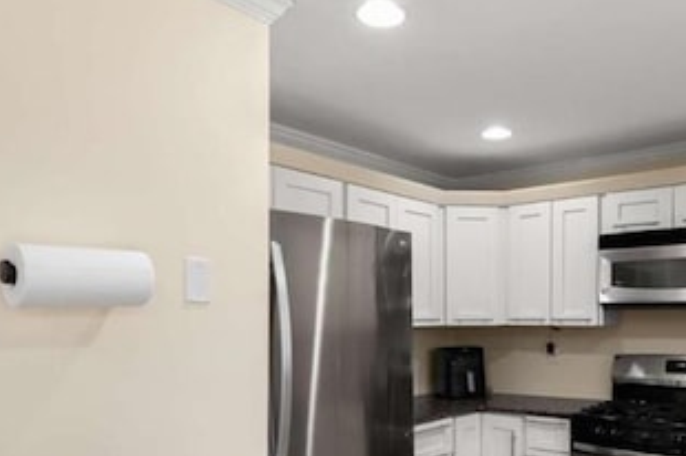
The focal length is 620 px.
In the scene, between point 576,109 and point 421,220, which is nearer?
point 576,109

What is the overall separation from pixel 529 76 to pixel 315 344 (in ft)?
4.85

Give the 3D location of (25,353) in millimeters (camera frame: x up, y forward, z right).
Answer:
(-300, 1484, -730)

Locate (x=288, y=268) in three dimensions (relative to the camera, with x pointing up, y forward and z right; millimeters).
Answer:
(-162, 2297, -190)

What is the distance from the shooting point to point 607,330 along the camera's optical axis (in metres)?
3.74

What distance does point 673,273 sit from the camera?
3.16m

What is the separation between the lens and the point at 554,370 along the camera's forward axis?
3.94 metres

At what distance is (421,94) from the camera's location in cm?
298

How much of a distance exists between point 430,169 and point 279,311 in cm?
253

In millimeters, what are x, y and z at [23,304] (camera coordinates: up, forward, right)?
(-176, 1403, -686)

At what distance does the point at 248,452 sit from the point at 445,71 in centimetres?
175

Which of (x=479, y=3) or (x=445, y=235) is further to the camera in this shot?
(x=445, y=235)

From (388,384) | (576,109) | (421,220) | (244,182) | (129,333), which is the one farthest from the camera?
(421,220)

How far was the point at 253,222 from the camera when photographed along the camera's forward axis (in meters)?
1.98

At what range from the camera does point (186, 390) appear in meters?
1.75

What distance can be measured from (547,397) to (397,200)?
1681 millimetres

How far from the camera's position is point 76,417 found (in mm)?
1533

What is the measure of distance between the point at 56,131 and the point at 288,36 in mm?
1100

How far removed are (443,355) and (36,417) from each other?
3.03 metres

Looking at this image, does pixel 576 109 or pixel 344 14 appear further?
pixel 576 109

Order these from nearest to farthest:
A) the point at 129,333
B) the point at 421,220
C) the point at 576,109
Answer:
the point at 129,333, the point at 576,109, the point at 421,220

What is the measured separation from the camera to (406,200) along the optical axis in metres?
3.67

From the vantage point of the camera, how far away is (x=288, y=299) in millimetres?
2265
